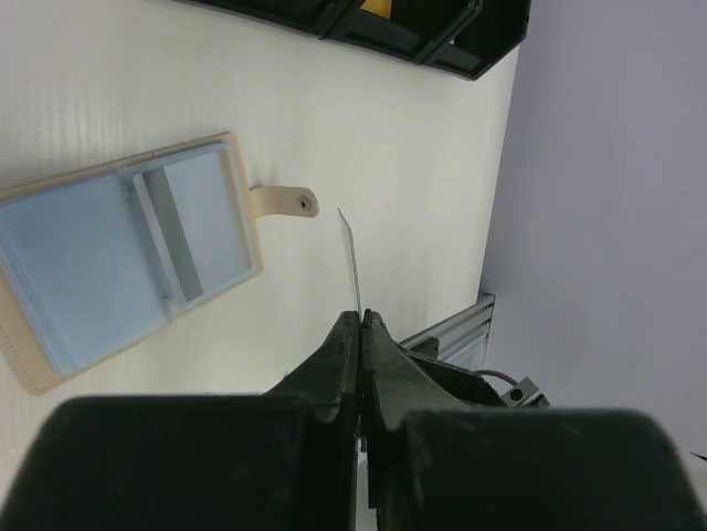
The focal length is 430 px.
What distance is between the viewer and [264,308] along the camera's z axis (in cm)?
33.9

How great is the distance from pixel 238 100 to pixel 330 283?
18.0cm

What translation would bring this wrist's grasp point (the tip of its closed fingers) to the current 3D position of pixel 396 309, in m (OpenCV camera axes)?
(0.042, 0.031, 0.354)

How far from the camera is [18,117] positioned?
0.192 meters

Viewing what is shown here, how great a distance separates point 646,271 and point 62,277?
68.6cm

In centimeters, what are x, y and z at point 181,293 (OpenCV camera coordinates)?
(-11.2, 1.7, 27.1)

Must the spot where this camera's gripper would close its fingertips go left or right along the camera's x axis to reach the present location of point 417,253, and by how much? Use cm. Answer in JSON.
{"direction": "right", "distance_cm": 6.7}

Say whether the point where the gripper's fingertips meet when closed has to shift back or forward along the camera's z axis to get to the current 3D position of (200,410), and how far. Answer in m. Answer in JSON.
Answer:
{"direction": "back", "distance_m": 0.116}

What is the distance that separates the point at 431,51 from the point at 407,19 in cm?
3.3

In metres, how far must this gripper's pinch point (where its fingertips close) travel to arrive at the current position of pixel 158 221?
0.160

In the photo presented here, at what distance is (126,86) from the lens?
0.736 feet

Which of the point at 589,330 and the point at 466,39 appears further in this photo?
the point at 589,330

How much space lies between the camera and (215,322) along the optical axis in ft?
1.002

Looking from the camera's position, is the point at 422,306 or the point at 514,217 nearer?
the point at 422,306

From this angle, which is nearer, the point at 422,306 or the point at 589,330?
the point at 422,306

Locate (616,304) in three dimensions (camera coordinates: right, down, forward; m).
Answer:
(0.387, 0.058, 0.642)

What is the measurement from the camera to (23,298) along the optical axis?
0.676 ft

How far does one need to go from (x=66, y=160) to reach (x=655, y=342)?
28.39 inches

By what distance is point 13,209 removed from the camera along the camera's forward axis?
195 mm

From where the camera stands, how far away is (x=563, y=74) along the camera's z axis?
0.632 m

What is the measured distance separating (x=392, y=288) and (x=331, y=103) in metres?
0.217

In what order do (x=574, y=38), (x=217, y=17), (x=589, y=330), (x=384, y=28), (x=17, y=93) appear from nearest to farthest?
(x=17, y=93), (x=217, y=17), (x=384, y=28), (x=574, y=38), (x=589, y=330)

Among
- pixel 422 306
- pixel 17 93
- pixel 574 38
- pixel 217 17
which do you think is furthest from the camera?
pixel 574 38

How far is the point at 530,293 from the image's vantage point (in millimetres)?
722

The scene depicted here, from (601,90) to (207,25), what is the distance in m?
0.572

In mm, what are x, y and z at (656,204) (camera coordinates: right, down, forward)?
(412, -86, 590)

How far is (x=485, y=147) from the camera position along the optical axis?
59.2 centimetres
